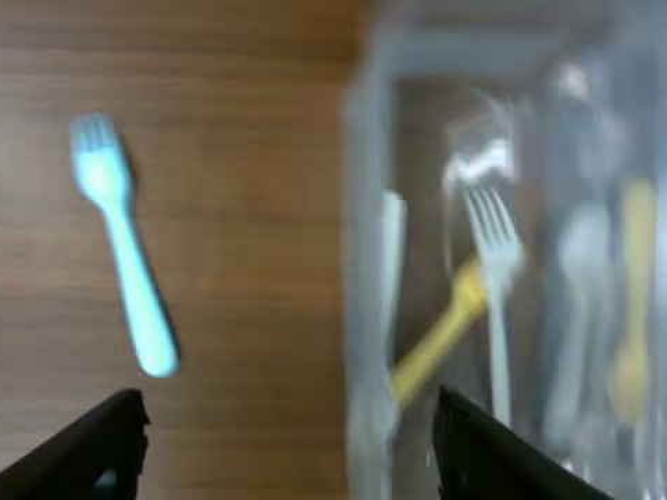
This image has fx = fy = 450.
3D distance between the surface at (555, 227) and the pale blue fork near (125, 250) (inches):
10.8
relative depth the surface at (555, 227) wrt the pale blue fork near (125, 250) (inches):
2.3
far object the surface at (299, 24) vs the surface at (569, 311):
surface at (569, 311)
dist the surface at (366, 395) to the surface at (434, 279) (inches):
3.4
the surface at (366, 395) distance from lens (inches):
11.7
est. distance the surface at (299, 24) to the surface at (569, 311) (inches):
10.2
